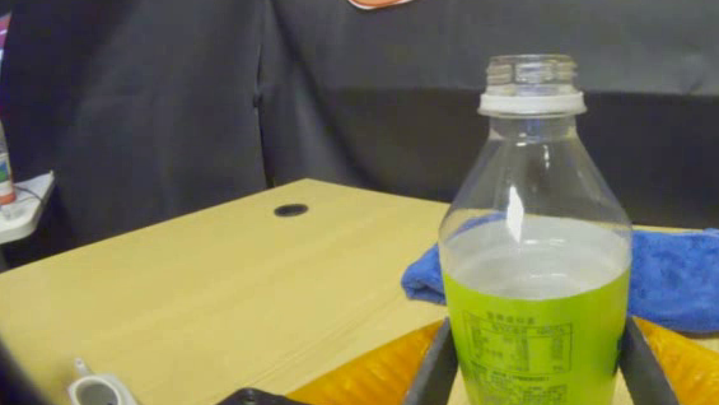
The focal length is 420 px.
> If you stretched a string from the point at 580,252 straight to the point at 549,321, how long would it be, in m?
about 0.023 m
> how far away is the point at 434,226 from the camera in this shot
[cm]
about 52.7 cm
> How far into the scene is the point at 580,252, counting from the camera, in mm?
about 95 mm
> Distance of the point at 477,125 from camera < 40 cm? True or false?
false
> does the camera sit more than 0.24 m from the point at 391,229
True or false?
true
